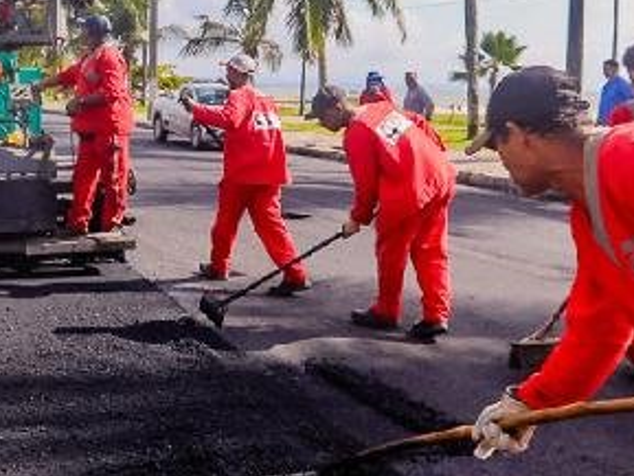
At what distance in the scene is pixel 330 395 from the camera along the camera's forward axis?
5.61 meters

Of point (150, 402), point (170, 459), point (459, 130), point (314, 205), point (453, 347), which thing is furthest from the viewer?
point (459, 130)

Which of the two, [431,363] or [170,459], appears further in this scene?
[431,363]

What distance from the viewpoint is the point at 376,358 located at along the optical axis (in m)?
6.34

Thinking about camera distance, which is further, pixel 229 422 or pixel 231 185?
pixel 231 185

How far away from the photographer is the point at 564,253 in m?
10.1

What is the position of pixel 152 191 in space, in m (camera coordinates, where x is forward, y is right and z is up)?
(15.16, -1.99, 0.56)

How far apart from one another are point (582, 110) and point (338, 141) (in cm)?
2395

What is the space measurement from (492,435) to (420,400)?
2.64 m

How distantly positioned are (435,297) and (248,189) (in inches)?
83.0

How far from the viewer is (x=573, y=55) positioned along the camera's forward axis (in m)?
18.7

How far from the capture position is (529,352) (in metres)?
5.92

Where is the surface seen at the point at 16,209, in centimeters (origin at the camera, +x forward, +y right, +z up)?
(881, -210, 20)

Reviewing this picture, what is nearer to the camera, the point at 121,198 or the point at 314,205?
the point at 121,198

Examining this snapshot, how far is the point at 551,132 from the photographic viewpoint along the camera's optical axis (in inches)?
93.8

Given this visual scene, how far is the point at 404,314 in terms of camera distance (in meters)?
7.56

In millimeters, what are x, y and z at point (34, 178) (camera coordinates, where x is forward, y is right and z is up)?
(8849, -1986, 419)

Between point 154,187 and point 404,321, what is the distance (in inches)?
349

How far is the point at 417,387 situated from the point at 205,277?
341 centimetres

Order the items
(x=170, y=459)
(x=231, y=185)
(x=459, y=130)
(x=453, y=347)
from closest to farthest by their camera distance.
(x=170, y=459)
(x=453, y=347)
(x=231, y=185)
(x=459, y=130)

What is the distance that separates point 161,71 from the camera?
52.4 m

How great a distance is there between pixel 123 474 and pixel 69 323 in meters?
2.94

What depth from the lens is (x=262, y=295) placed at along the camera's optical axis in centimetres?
822
